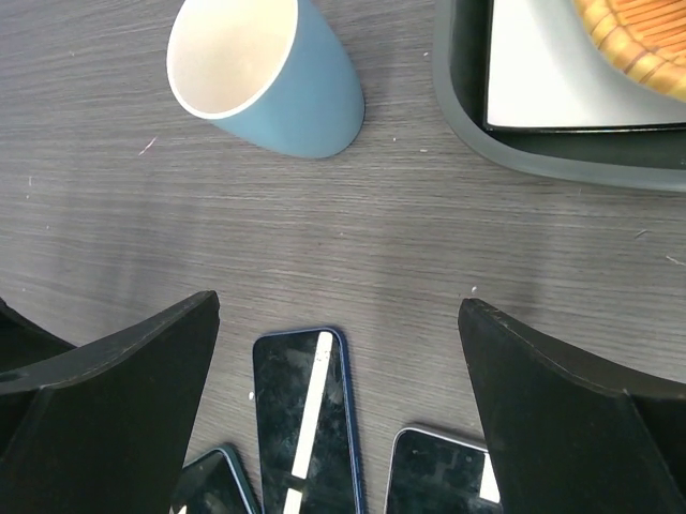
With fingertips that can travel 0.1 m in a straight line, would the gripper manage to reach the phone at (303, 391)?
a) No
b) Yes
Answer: a
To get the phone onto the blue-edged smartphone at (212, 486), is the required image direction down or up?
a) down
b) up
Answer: a
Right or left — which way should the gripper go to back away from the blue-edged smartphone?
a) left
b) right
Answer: b
